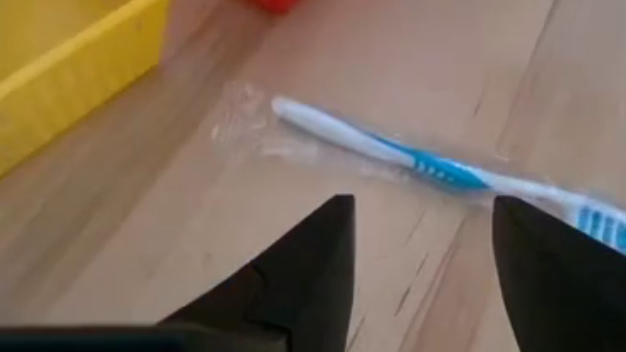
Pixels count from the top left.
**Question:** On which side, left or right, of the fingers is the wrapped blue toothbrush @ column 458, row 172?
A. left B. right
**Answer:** B

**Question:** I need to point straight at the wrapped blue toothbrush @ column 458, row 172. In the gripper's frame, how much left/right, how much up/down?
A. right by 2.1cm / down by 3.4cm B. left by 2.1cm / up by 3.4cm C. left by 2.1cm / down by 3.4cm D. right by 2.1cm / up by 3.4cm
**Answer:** A

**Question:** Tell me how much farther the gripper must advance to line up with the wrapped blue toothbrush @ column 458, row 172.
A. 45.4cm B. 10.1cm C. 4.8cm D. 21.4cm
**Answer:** B

